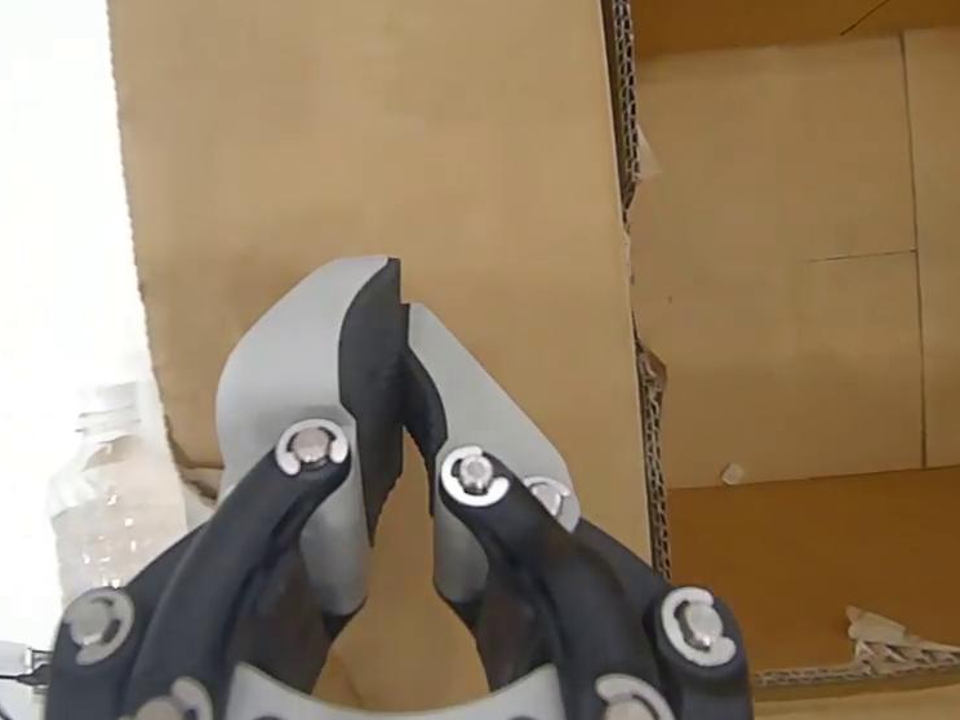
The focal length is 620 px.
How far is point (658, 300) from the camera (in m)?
0.31
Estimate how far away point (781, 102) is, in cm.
30.7
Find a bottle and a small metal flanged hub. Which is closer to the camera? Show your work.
Bottle: pixel (118, 498), depth ≈ 34.3 cm
Small metal flanged hub: pixel (312, 441), depth ≈ 8.9 cm
Comparison: 8.9 < 34.3
Answer: small metal flanged hub
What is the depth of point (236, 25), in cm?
16.1
